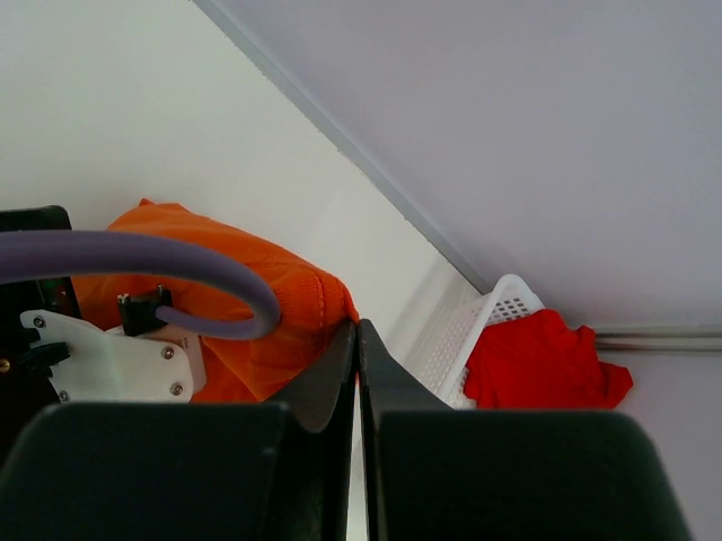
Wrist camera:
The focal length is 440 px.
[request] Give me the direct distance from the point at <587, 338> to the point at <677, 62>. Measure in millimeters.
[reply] 392
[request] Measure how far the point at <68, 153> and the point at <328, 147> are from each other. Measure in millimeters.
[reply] 278
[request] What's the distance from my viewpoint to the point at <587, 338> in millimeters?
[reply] 625
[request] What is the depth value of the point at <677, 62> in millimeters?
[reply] 341
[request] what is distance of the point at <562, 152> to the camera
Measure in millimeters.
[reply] 452
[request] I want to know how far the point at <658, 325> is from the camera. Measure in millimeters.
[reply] 603
